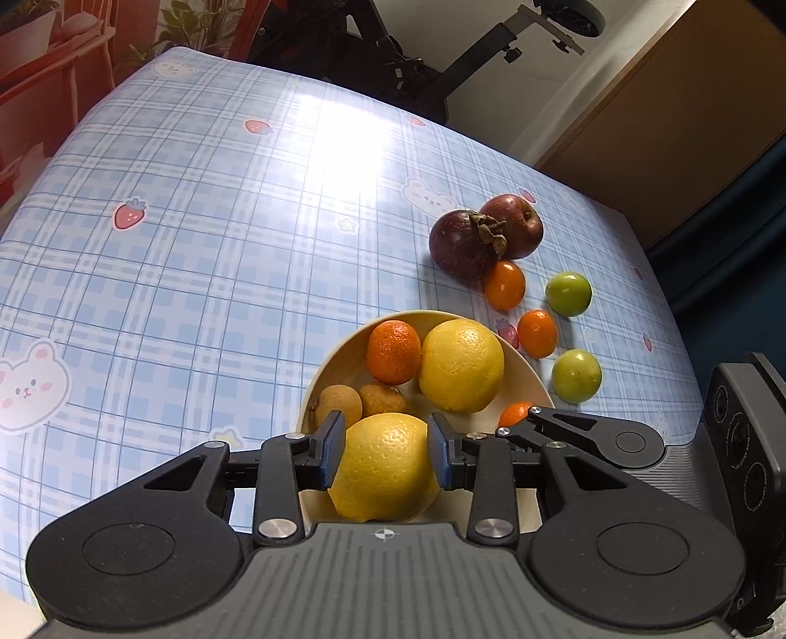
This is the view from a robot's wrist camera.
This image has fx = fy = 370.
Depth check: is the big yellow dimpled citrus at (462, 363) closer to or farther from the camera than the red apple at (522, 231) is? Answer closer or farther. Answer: Closer
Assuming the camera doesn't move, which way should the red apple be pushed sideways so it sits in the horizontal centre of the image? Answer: Left
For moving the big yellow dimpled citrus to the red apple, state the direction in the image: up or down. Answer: Up
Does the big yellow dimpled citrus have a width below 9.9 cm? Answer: Yes
